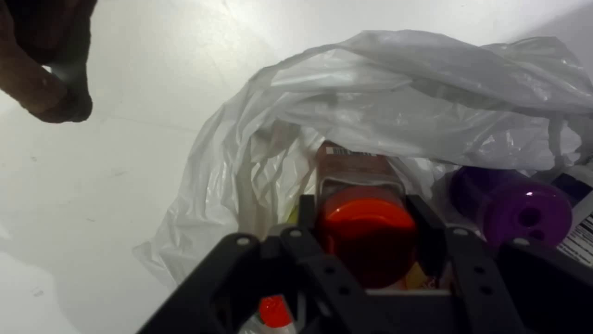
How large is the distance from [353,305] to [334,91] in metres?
0.129

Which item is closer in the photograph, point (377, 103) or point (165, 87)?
point (377, 103)

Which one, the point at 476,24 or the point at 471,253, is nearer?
the point at 471,253

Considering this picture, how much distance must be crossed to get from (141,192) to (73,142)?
0.201ft

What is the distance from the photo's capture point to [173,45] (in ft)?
0.749

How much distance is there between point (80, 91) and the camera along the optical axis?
24.2cm

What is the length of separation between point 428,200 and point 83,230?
0.272 m

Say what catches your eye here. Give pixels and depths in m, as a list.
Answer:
- plastic bag [203, 203]: 0.213 m

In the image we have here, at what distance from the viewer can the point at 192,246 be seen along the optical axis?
21.2 centimetres

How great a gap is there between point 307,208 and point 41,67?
0.191m

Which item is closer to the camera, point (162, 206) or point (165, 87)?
point (165, 87)

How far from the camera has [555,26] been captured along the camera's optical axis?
0.681ft

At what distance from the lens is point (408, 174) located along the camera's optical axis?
0.232m

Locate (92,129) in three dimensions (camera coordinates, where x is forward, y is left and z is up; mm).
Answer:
(251, 152, 29)

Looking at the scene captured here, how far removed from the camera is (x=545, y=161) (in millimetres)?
212

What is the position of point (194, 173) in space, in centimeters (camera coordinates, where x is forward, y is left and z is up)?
(20.6, 6.3, -0.3)

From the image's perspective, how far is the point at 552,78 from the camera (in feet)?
0.581

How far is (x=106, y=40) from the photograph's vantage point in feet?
0.757
